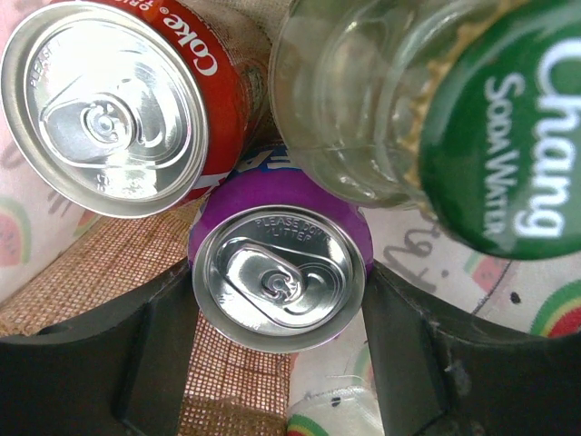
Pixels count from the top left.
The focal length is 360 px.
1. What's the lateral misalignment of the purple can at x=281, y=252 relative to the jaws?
right: 0.1 cm
